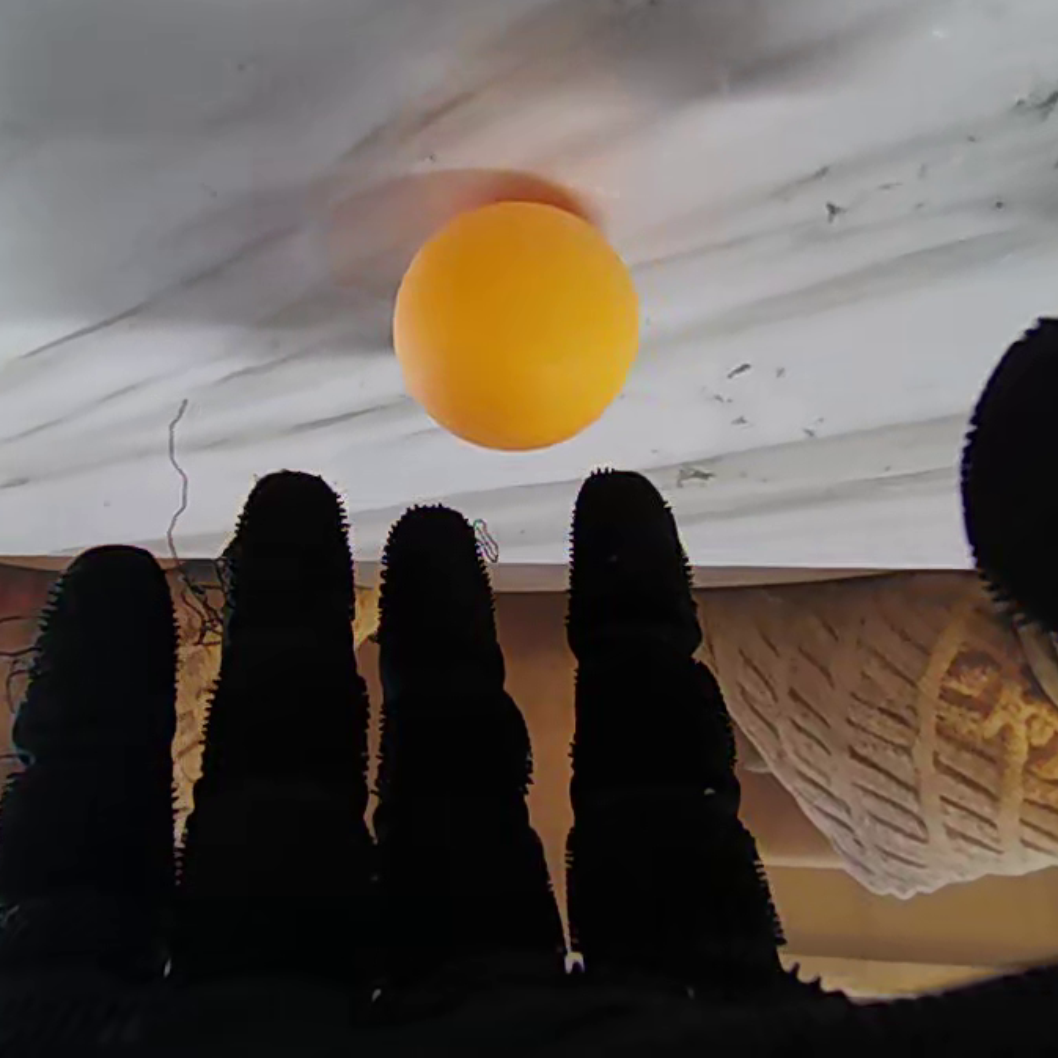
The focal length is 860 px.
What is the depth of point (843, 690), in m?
0.47
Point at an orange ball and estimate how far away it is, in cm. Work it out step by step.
Pixel: (516, 304)
Opposite edges: (515, 203), (515, 450)
Size in pixels = 450 - 203 = 247 px
Actual size ≈ 3.7 cm
Distance = focal length × actual size / size in pixels = 860 × 3.7 / 247 = 12.9 cm
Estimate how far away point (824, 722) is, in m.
0.46
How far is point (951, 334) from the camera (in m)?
0.18
